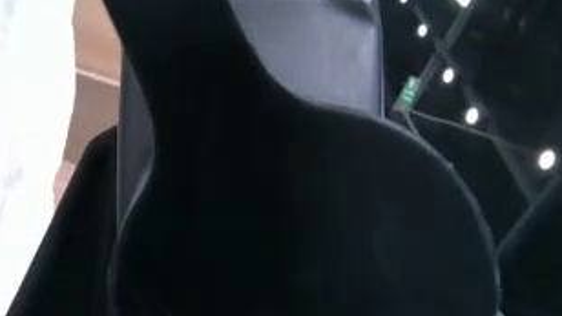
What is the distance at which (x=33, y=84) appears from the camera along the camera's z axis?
0.412 meters

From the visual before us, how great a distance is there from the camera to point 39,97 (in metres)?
0.420

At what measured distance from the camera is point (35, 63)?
400 millimetres

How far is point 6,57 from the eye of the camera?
39.7 centimetres
